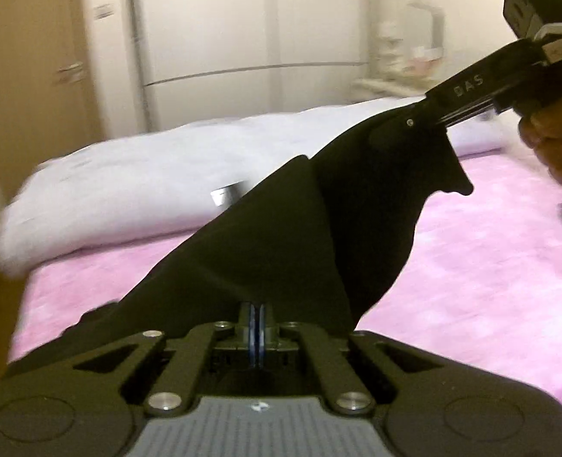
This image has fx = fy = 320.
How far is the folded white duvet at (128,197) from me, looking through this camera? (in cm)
approximately 76.8 cm

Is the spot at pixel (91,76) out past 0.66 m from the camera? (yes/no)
yes

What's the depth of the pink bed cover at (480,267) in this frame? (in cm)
approximately 67.2 cm

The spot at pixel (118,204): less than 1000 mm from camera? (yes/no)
yes

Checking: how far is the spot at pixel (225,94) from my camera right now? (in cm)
approximately 206.7 cm

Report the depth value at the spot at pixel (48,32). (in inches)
approximately 51.2 in

